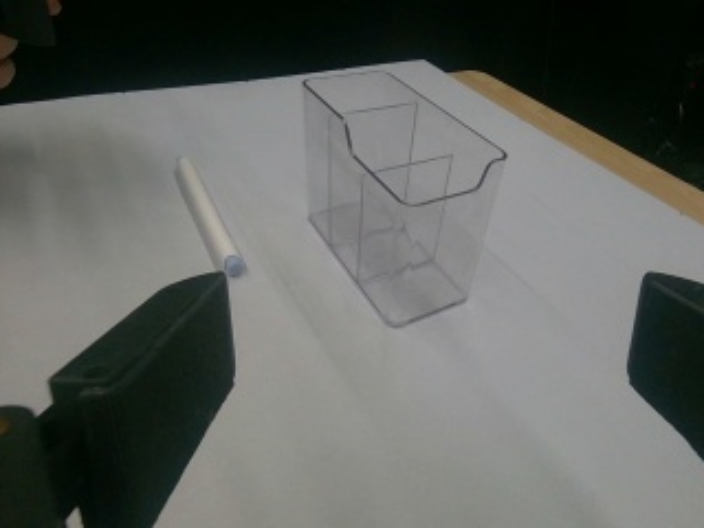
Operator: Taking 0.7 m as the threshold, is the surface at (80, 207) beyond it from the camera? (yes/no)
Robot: No
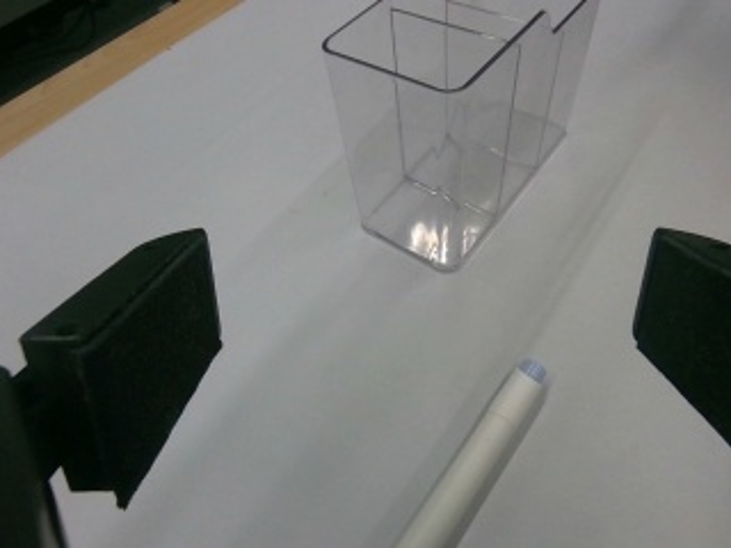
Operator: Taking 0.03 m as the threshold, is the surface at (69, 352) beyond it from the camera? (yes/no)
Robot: Yes
